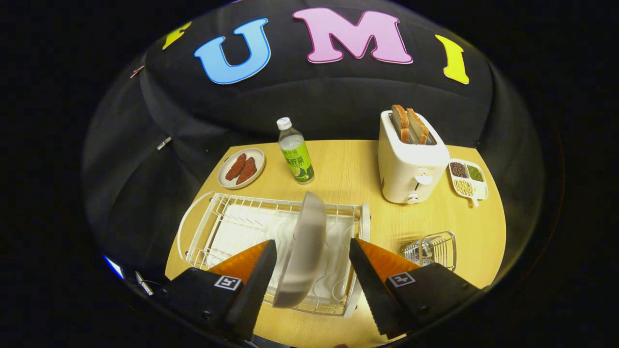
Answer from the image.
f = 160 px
Query: Suppose the lens is sharp at the distance of the white toaster. Is the green-labelled bottle located at 295,152 blurry from being in front of the focus or behind the focus?
Result: behind the focus
Query: A pointer held at the green-labelled bottle located at 295,152 should indicate the white toaster. Which way in the image does it aim horizontally, right or left?
Result: right
Query: If you covered the half of the photo that doesn't show the white toaster, which half would stay visible, right or left?
Result: right
